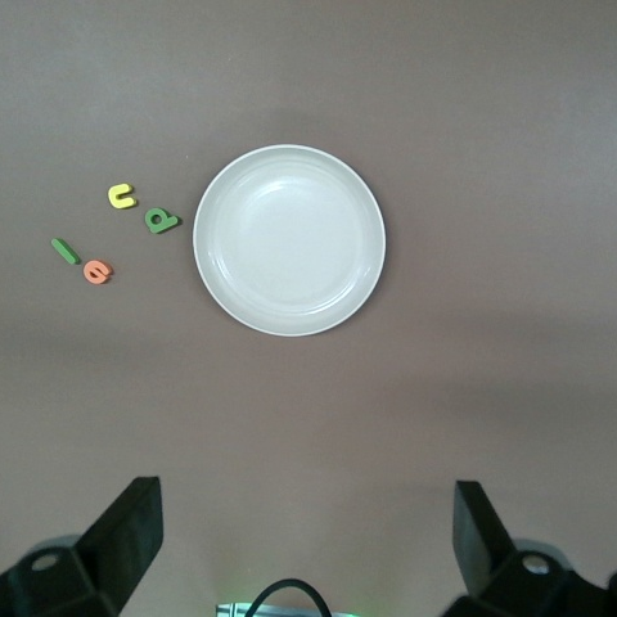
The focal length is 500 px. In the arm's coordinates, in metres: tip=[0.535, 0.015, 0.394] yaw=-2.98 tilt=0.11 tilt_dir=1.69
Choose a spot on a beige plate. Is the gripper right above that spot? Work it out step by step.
Beige plate: at (288, 239)
Spot straight below the gripper: (333, 285)
Error right in the image ≈ -0.048 m
Error up in the image ≈ 0.050 m
Image right, in the arm's axes = (cos(yaw), sin(yaw)) = (cos(-2.98), sin(-2.98)) = (-0.987, -0.161)
Image up, in the arm's axes = (-sin(yaw), cos(yaw)) = (0.161, -0.987)
Move = error right * image right + error up * image up = -0.048 * (-0.987, -0.161) + 0.050 * (0.161, -0.987) = (0.055, -0.042) m
Target = tip + move = (0.535, 0.015) + (0.055, -0.042) = (0.590, -0.027) m
Length of the move = sqrt(0.055^2 + (-0.042)^2) = 0.069 m
Lined up (within 0.02 m)? 0.069 >= 0.02, so no
